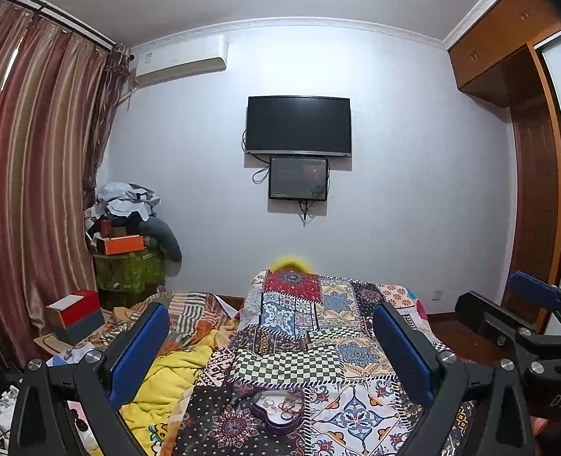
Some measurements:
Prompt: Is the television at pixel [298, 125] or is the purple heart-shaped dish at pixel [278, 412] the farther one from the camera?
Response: the television

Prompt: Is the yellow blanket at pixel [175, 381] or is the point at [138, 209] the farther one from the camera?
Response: the point at [138, 209]

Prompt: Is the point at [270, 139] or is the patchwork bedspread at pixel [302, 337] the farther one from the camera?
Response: the point at [270, 139]

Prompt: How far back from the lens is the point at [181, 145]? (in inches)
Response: 68.3 in

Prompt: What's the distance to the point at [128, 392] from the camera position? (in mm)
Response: 64 mm

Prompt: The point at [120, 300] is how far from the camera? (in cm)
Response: 144.8 cm

